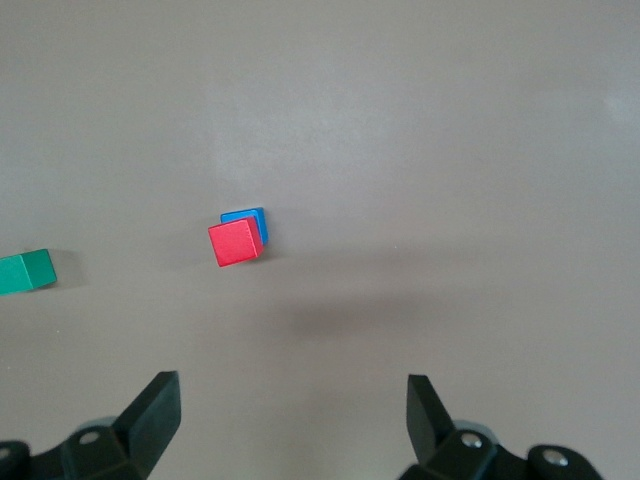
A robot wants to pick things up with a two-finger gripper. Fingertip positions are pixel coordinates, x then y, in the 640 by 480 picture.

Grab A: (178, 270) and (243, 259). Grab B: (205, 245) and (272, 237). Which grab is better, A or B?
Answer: B

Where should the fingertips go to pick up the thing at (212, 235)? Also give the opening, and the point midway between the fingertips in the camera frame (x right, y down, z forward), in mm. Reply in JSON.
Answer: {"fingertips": [[209, 241], [266, 231]], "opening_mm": 72, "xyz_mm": [-106, -6, 484]}

